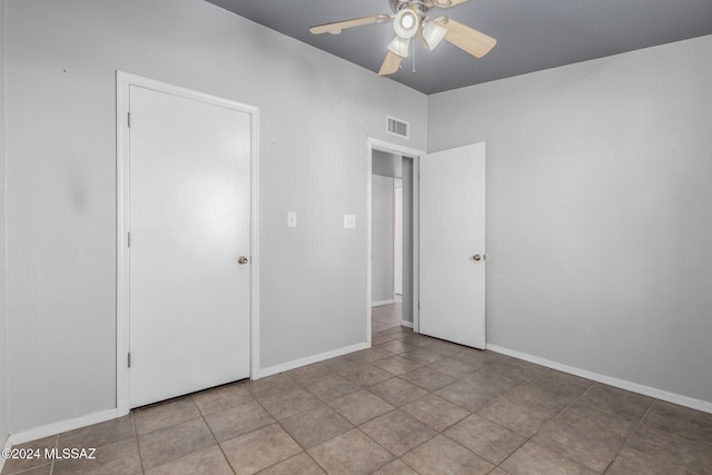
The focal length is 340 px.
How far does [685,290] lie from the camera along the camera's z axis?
2.51 metres

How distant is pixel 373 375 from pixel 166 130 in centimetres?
242

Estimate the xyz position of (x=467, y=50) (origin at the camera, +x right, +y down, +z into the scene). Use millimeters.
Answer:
(628, -1050, 1904)

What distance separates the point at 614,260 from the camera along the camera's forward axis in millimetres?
2805

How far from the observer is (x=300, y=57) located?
2936 mm

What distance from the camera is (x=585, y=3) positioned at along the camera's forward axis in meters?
2.24

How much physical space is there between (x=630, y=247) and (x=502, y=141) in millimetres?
1459

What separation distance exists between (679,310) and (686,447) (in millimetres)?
1022

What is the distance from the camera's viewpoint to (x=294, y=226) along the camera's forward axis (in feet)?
9.62

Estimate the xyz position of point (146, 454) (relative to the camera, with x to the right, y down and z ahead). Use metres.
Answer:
(-1.11, 1.15, 1.80)

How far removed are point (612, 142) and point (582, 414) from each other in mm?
2132

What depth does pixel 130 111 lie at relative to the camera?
2.17 metres

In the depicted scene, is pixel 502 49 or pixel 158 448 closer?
pixel 158 448

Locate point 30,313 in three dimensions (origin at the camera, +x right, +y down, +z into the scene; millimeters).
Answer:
(-1810, 421, 1886)

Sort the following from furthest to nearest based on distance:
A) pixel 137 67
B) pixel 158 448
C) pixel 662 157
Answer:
pixel 662 157 → pixel 137 67 → pixel 158 448

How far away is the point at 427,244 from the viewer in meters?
3.90

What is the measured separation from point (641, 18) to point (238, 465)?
12.3 feet

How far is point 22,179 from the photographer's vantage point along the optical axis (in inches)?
73.3

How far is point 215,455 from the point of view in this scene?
5.91 feet

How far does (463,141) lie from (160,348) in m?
3.40

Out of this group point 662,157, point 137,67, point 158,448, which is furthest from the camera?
point 662,157

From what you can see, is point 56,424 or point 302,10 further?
point 302,10
